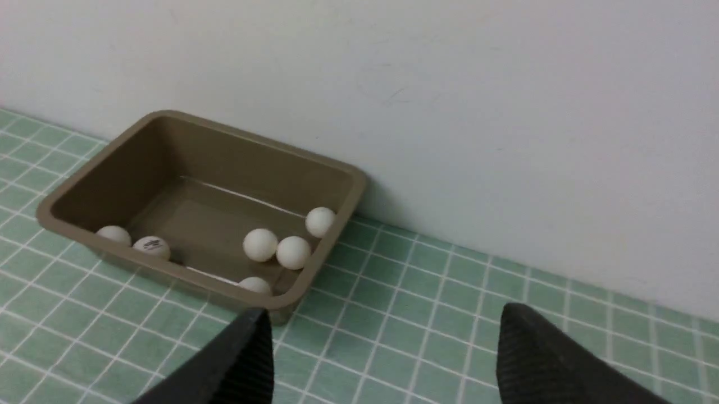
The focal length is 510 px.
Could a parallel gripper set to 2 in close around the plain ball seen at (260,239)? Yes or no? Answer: yes
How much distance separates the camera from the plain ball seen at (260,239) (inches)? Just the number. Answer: 23
